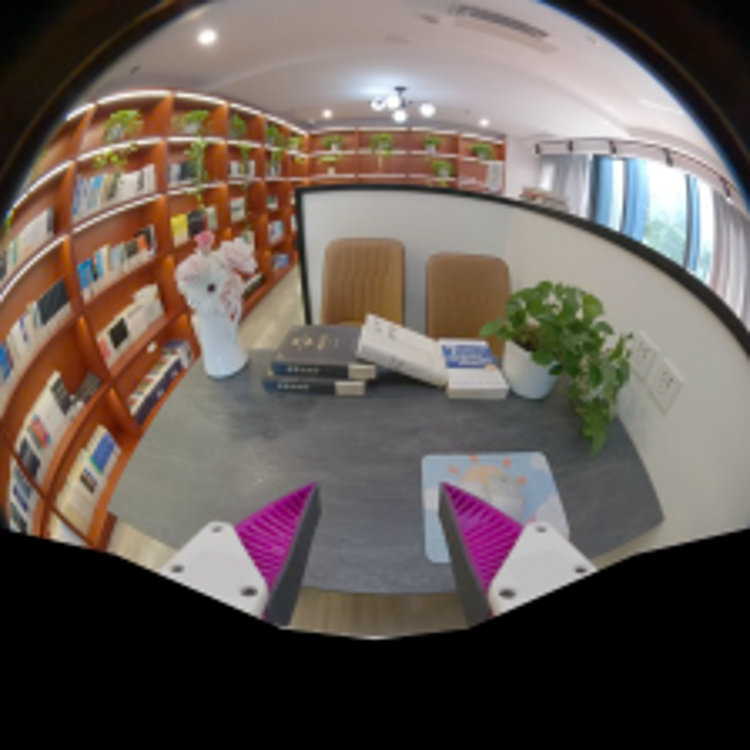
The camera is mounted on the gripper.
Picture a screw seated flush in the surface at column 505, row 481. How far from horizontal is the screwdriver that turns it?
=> ~85 deg.
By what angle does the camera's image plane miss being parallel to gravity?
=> ~37 deg.
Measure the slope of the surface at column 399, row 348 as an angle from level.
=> ~22 deg.
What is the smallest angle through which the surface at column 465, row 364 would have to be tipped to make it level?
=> ~2 deg.
